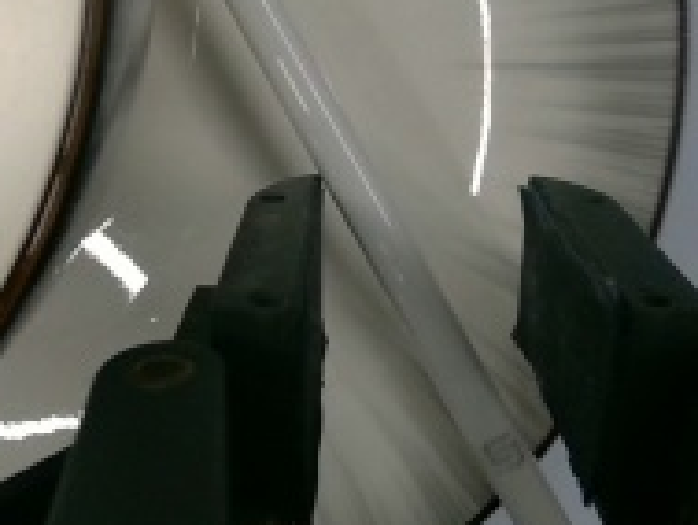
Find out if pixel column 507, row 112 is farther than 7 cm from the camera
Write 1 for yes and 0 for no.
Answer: 1
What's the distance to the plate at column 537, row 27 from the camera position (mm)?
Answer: The depth is 115 mm.
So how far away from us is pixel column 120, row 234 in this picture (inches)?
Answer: Close to 5.1 in.
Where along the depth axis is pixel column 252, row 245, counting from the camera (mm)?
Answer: Looks like 81 mm.
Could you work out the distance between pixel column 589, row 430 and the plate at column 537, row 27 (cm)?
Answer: It's about 6.4 cm.
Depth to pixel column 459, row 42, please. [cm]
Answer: Roughly 12.0 cm.
